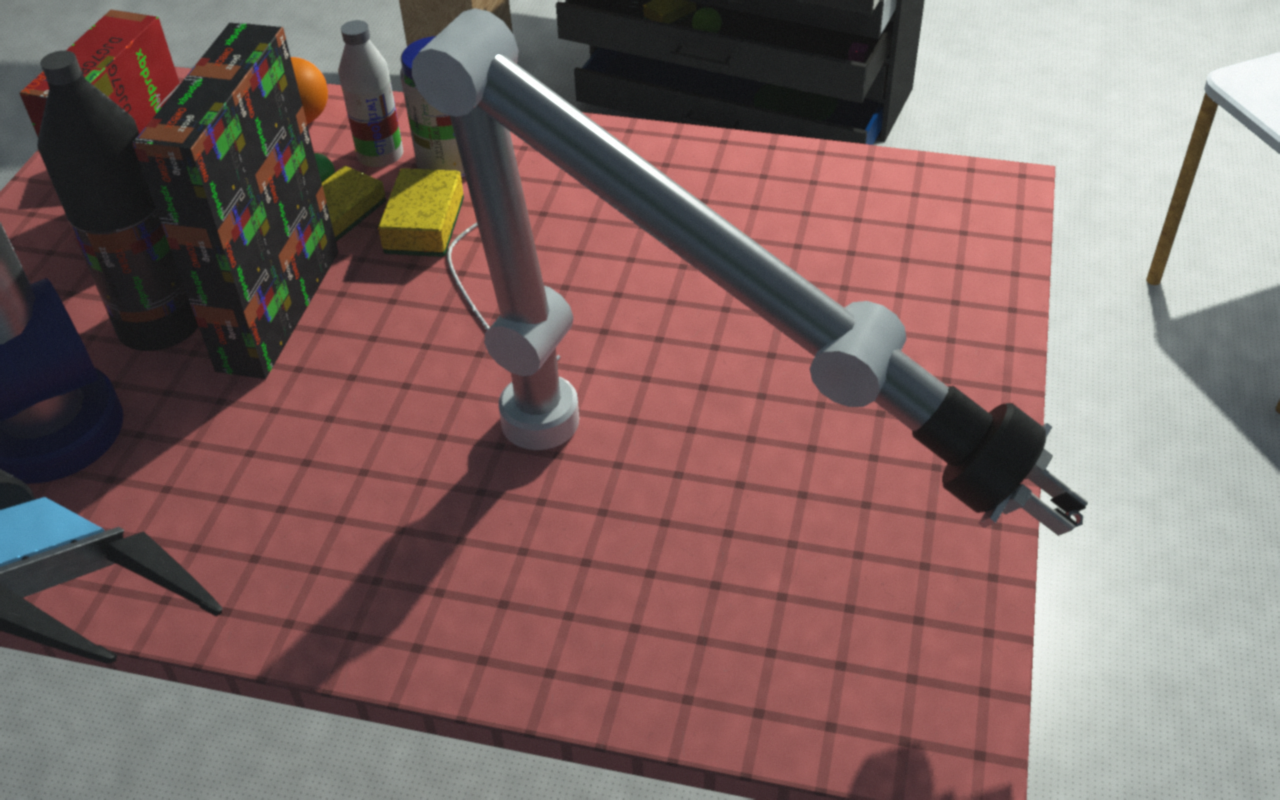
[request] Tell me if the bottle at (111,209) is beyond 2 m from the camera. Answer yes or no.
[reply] No.
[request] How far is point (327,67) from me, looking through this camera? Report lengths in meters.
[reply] 3.29 m.
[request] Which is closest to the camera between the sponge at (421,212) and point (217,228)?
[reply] Point (217,228).
